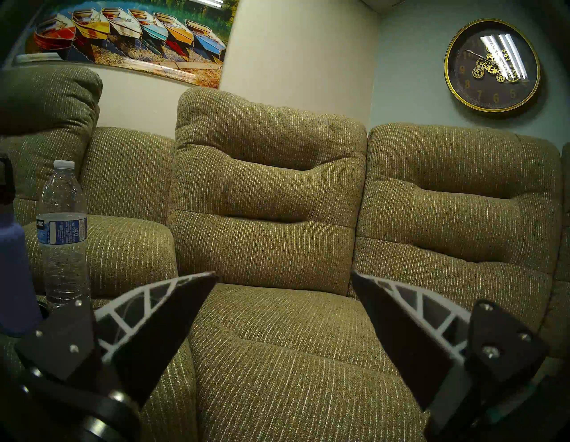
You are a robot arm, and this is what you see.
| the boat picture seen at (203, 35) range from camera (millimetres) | 977 |
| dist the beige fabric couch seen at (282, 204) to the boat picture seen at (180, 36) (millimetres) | 1028 |
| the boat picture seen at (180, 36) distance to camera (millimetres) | 924 |
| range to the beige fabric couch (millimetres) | 701 |
